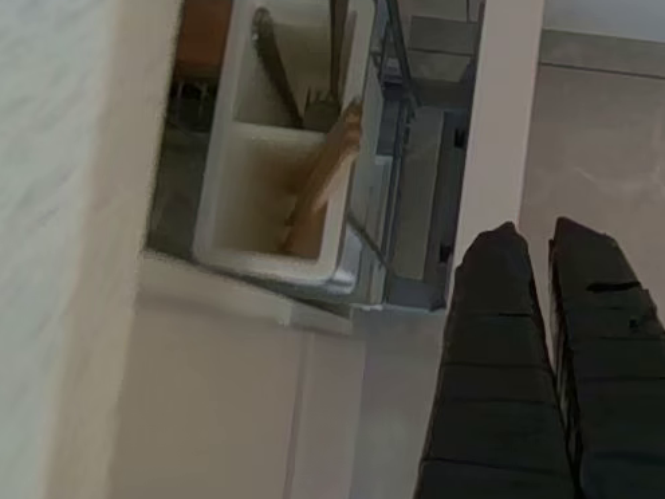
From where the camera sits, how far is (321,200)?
48.0 centimetres

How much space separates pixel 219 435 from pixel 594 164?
674mm

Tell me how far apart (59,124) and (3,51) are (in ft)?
0.071

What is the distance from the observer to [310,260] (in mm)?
485

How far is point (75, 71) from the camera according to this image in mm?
218

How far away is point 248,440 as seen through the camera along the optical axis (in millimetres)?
514

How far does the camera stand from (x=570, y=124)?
1.001m

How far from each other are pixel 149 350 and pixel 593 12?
65.1 cm

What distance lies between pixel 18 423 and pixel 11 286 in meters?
0.031

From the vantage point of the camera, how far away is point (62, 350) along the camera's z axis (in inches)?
8.30

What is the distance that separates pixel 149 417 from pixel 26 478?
168mm

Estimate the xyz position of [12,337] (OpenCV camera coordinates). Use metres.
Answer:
(-0.072, 0.021, 0.211)

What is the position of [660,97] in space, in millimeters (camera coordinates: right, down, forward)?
(384, -179, 987)

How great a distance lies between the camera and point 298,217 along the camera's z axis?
0.499m

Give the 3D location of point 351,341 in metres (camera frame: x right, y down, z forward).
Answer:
(0.022, 0.096, 0.902)

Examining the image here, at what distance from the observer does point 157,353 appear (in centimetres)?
38.6

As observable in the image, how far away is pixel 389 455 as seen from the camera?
989 mm

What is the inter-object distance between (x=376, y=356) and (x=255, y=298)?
482 mm
